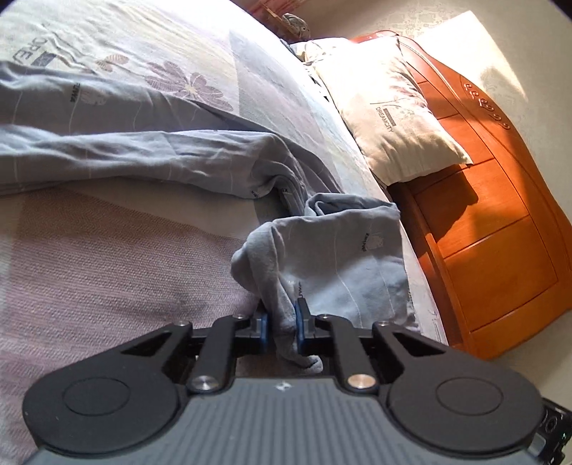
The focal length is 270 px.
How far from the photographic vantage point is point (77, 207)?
0.104m

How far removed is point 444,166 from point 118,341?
958 millimetres

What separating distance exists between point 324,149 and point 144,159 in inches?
16.23

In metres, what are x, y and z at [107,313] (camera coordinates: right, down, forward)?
(-0.079, 0.032, 0.098)

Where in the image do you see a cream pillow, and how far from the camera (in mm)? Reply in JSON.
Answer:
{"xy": [386, 110], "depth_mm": 767}

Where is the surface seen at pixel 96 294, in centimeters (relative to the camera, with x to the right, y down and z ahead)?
(-8.4, 2.4, 9.7)

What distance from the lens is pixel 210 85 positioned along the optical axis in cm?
26.8

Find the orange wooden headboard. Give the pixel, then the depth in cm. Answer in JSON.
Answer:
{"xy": [500, 221], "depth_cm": 67.7}

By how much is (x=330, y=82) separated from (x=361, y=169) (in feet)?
1.721

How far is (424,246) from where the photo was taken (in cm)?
81.1

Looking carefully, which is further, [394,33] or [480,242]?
[394,33]

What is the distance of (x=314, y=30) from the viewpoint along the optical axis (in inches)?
71.97

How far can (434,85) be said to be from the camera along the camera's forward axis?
960 mm

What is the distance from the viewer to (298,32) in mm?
1342

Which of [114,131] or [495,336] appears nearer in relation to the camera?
[114,131]

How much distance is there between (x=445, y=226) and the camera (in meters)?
0.784

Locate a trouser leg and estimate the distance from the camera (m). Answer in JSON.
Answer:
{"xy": [321, 258], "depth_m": 0.195}

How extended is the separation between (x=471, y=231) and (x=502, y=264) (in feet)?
0.520

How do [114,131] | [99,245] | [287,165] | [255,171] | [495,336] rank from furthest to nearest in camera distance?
[495,336] → [287,165] → [255,171] → [114,131] → [99,245]

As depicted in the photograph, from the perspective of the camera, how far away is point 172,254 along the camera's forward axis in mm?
142
